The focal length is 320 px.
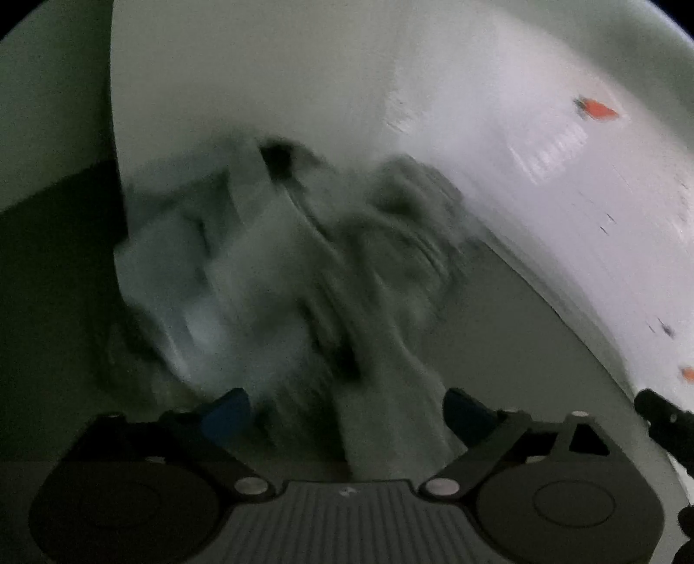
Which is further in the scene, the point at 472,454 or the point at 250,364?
the point at 250,364

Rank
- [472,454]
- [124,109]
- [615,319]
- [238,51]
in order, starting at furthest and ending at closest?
[615,319] → [238,51] → [124,109] → [472,454]

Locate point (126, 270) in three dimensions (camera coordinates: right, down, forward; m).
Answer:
(-0.199, -0.041, 0.239)

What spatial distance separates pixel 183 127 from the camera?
0.845ft

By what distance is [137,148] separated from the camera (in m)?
0.23

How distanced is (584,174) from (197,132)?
21.31 inches

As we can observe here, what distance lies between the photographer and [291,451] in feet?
0.82

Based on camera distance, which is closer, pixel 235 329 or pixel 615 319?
pixel 235 329

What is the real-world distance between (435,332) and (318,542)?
13.65 inches

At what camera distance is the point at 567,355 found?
43.1cm

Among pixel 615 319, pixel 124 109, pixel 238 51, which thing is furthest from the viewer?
pixel 615 319

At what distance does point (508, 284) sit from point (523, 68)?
36.6cm

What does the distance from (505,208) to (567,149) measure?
0.535 ft

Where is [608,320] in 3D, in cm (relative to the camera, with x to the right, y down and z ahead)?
(47.8, 1.0, 44.6)

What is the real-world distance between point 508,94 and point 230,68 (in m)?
0.41

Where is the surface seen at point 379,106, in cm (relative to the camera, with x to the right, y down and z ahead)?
(5.4, -35.0, 45.6)

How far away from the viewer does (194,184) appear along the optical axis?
10.85 inches

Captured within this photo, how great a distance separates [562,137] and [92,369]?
67.2 cm

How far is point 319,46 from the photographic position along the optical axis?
0.32 metres

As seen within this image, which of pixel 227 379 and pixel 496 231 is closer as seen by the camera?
pixel 227 379

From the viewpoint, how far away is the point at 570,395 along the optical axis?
1.257 feet

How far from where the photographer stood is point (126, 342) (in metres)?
0.23

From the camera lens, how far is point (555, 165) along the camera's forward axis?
39.6 cm
